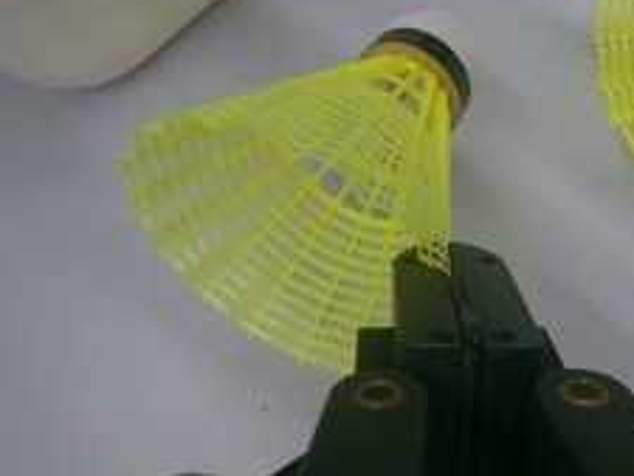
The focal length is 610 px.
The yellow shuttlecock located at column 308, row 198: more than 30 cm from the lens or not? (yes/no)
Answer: No.
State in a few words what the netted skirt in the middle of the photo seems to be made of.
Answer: plastic or nylon mesh
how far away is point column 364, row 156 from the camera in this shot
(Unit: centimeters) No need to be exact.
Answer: Approximately 12 cm.
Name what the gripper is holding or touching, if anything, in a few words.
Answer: the skirt of a yellow shuttlecock
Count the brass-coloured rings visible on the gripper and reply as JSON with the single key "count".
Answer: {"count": 2}
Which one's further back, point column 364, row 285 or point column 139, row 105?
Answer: Point column 139, row 105.
